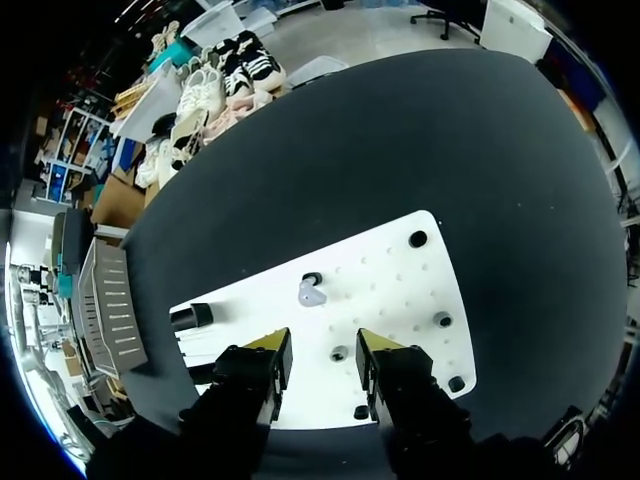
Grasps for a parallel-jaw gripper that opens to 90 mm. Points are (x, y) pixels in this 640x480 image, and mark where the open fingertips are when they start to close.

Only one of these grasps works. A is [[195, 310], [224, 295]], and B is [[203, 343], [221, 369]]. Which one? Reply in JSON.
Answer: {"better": "A", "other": "misses"}

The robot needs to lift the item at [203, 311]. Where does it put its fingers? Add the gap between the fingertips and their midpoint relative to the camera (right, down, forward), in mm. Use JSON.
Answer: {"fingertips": [[194, 288], [229, 336]], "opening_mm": 62, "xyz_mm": [-108, 58, 174]}

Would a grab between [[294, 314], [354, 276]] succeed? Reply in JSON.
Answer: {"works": true}

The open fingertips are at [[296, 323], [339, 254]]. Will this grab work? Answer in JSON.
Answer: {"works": true}

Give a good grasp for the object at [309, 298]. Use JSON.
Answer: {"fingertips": [[304, 310], [338, 276]]}

